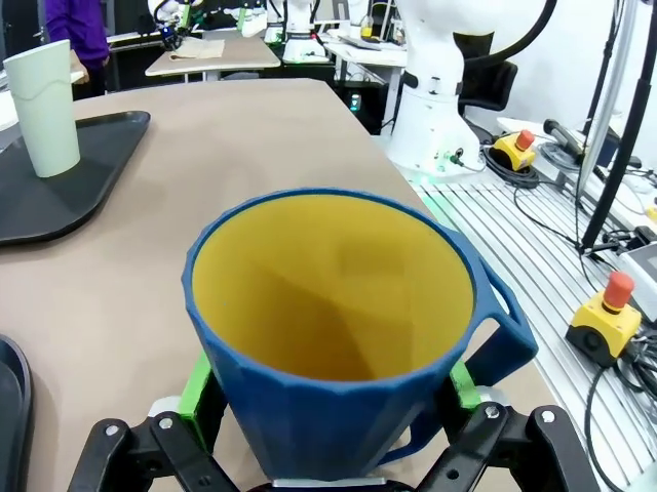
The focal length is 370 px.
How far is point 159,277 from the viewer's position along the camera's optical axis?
0.246 metres

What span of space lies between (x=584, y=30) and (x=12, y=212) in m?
2.918

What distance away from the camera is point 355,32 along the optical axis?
2.271m

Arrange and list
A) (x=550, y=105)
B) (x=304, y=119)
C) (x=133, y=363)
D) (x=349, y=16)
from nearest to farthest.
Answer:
(x=133, y=363) < (x=304, y=119) < (x=550, y=105) < (x=349, y=16)

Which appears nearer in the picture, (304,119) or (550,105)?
(304,119)

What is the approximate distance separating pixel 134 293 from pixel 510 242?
21.88 inches

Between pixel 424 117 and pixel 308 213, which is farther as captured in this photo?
pixel 424 117

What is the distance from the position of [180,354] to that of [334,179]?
0.806 feet

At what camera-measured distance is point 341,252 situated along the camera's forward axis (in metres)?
0.122

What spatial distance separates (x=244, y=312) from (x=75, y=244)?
243 mm

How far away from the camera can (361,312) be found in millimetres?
130

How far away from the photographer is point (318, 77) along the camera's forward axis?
62.90 inches

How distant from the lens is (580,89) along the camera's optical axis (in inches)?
75.72

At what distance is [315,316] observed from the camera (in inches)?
5.26

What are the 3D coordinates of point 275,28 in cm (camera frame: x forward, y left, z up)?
(218.2, 35.2, 151.1)

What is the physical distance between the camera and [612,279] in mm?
355

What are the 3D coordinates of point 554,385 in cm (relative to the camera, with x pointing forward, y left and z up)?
(35.2, -26.1, -15.4)

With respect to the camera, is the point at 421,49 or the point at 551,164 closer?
the point at 421,49

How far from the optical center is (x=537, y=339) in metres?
0.407

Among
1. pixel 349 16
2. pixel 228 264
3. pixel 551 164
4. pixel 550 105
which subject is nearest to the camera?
pixel 228 264

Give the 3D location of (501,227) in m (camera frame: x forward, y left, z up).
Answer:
(0.604, -0.305, 0.043)

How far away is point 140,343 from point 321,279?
0.140 m
